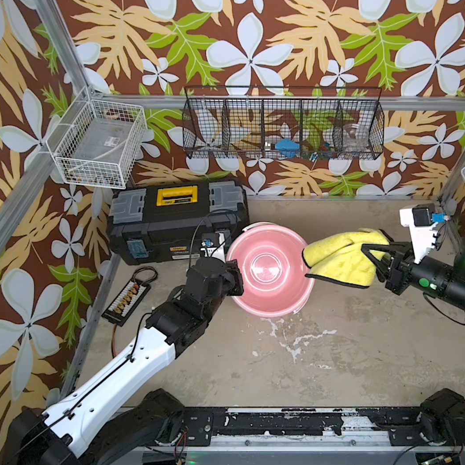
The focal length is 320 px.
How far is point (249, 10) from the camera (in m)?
0.786
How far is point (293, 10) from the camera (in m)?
0.778
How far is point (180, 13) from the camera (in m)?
0.785
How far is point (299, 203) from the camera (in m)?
1.231
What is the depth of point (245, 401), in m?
0.799
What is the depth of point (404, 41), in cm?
83.5
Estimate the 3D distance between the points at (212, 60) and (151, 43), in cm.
15.6
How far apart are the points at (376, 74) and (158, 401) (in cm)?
97.1
